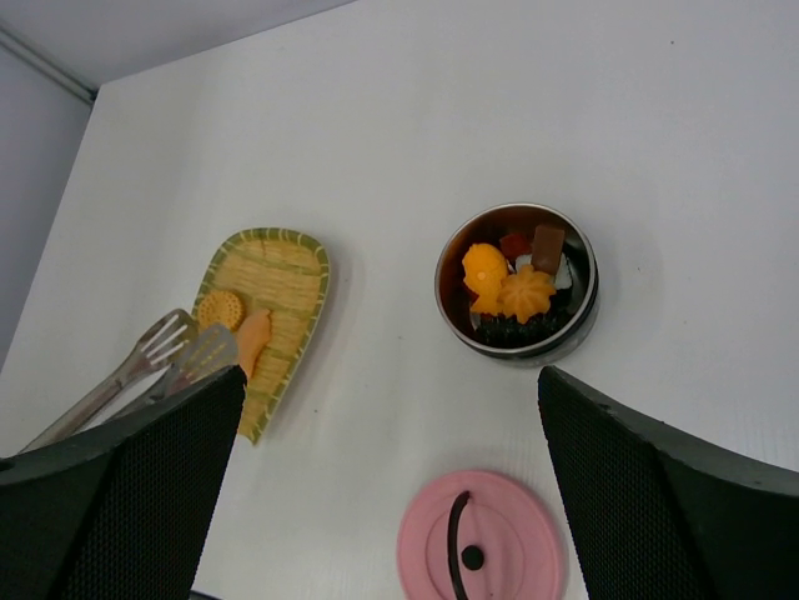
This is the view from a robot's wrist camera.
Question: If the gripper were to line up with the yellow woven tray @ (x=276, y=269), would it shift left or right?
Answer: left

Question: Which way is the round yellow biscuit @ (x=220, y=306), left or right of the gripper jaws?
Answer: left

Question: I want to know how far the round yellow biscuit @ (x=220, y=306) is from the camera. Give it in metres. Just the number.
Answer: 0.523

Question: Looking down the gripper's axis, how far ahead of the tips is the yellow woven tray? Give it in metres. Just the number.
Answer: 0.287

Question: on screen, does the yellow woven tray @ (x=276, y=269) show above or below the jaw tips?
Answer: above

